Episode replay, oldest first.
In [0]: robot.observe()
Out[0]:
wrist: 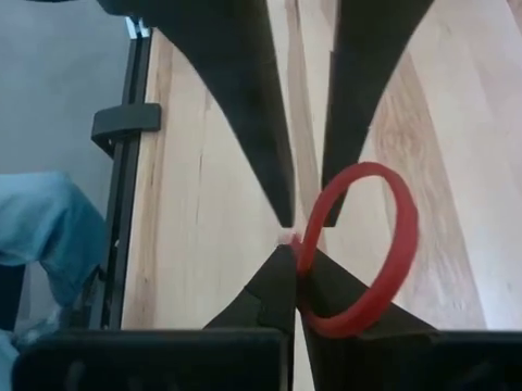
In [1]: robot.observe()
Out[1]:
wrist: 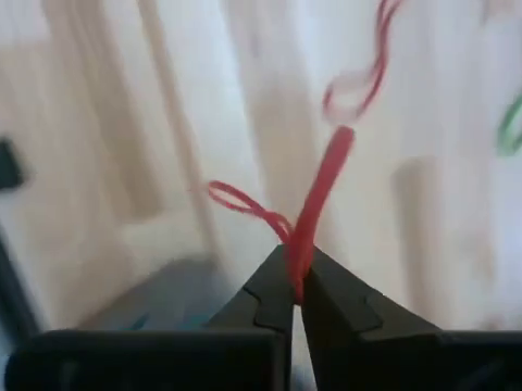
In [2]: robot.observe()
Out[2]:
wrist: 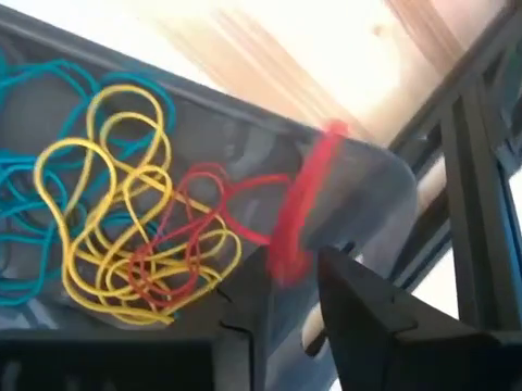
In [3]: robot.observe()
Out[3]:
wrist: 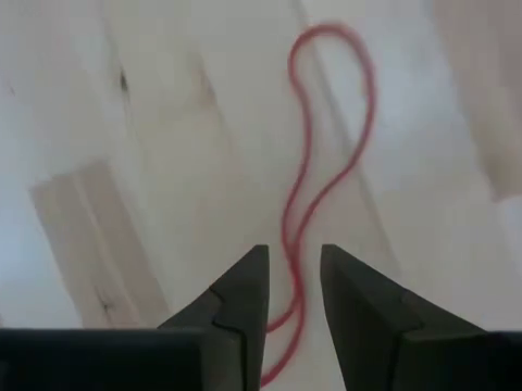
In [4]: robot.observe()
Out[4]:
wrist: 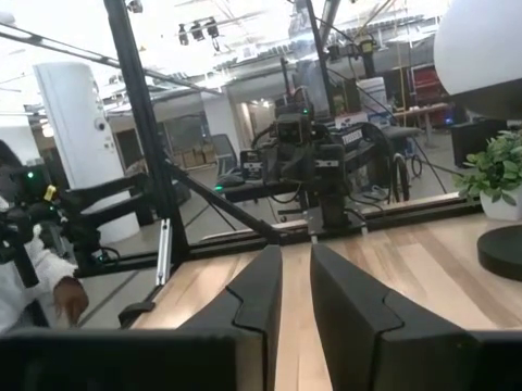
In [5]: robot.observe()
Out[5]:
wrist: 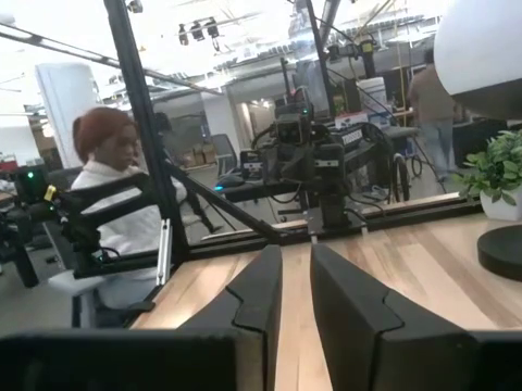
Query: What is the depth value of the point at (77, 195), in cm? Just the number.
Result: 85
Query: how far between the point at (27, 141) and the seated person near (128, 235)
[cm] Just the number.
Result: 459
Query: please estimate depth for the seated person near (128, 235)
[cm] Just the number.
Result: 91
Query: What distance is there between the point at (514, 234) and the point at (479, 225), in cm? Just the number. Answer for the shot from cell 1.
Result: 4
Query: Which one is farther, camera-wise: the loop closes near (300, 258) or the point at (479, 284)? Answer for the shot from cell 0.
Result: point at (479, 284)
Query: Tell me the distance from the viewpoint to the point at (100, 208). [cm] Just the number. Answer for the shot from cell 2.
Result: 17
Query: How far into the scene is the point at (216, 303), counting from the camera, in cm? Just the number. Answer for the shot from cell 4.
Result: 7
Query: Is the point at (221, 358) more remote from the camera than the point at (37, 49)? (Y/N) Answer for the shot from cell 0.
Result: N.
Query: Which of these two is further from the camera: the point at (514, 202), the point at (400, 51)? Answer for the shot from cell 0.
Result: point at (514, 202)
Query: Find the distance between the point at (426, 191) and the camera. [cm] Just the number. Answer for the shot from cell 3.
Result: 14
